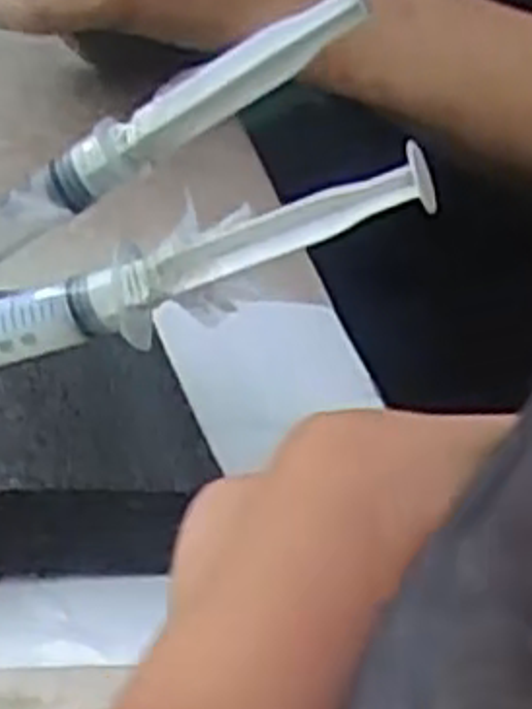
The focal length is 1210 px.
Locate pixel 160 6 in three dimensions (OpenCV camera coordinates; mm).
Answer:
(-47, -148, 546)

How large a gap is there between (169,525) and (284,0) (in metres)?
0.327

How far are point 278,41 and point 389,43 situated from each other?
0.719 ft

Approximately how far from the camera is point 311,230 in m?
0.289

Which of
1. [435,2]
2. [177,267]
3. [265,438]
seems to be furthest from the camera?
[435,2]

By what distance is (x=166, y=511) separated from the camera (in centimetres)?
32.0

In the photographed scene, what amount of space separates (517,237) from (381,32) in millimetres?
122

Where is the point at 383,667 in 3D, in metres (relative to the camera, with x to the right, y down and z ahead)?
(0.012, 0.032, 0.123)

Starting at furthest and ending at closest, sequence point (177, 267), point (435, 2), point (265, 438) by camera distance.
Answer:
1. point (435, 2)
2. point (265, 438)
3. point (177, 267)

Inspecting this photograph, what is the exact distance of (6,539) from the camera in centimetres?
31.4

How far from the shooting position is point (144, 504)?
318mm

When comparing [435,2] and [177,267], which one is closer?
[177,267]

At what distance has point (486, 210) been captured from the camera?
56.1 centimetres

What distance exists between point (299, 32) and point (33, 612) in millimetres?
164

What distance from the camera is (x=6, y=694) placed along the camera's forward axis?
0.294 meters

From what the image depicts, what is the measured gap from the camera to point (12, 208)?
33.8cm

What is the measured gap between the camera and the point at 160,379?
13.96 inches

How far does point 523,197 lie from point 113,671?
33.9 cm

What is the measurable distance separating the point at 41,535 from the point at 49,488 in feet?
0.050

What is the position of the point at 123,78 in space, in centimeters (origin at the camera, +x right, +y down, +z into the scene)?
(-7.0, -13.2, 61.1)

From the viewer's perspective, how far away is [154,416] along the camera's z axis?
0.340 m

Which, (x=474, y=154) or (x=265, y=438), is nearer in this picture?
(x=265, y=438)
